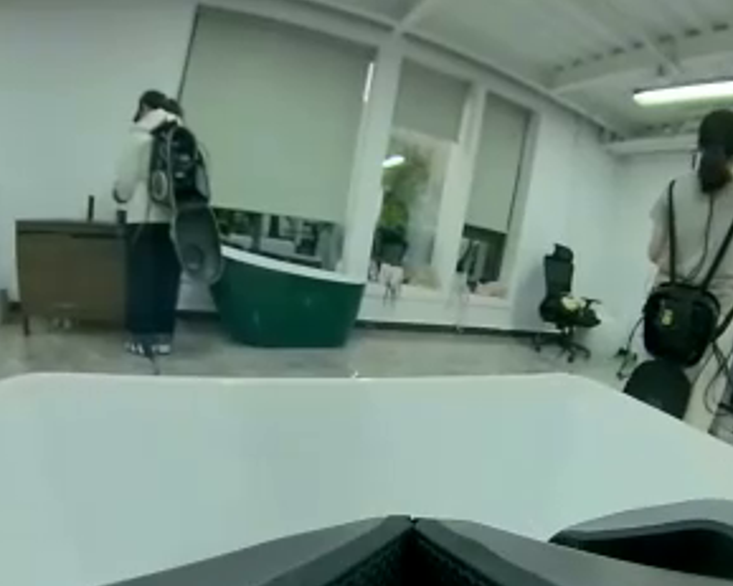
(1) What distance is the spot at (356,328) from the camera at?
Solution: Depth: 3.58 m.
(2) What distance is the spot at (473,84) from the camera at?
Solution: Depth: 3.59 m.
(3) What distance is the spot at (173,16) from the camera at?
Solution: Depth: 2.62 m.
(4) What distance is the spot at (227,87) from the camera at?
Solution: Depth: 2.95 m.
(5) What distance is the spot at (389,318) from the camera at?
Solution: Depth: 3.70 m.
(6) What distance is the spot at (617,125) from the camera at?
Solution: Depth: 3.89 m.
